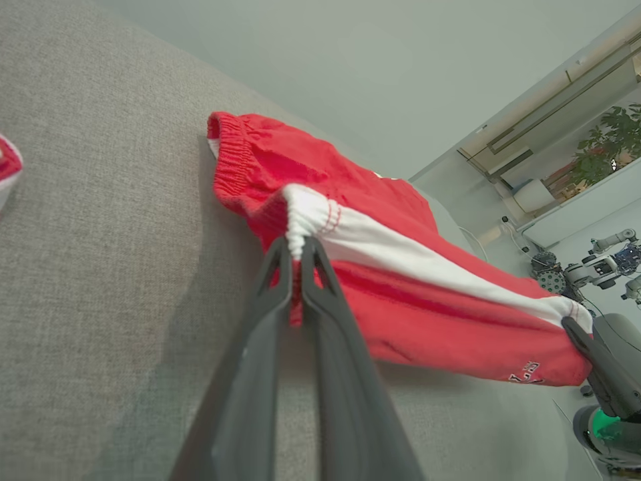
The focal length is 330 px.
What is the depth separation between the surface at 633,266 and the surface at 531,118, the farther of the two? Say it as you would aloud.
eighty-five centimetres
What is the depth separation between the surface at 362,88 and the surface at 567,223, the farther of the two? Say it as you would aloud.
two hundred thirty centimetres
What is the depth separation between the surface at 190,383 and the surface at 627,95, the farther of the two? Say it as you would aloud.
three hundred one centimetres
Need depth of the surface at 377,116 from the camera. Say it as you would aloud.
seventy-three centimetres
What is the Euclidean distance between the surface at 190,383 and the surface at 633,266? Say it as you would aloud.
three hundred four centimetres
how far between the surface at 377,116 and the surface at 362,88
Say it as you would aloud.
eight centimetres
